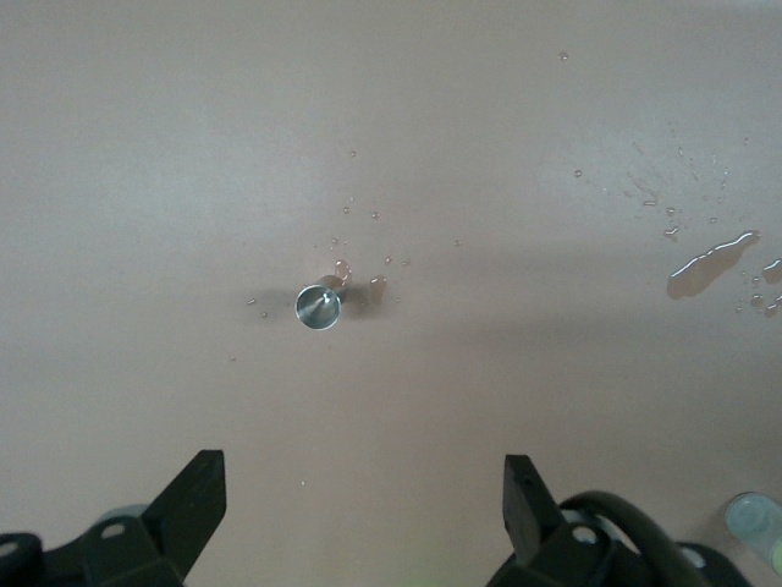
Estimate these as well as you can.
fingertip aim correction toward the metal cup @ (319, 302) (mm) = left by 72 / up by 27
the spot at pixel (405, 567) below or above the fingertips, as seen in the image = below
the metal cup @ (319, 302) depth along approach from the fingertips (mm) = 353
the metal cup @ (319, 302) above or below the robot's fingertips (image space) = above
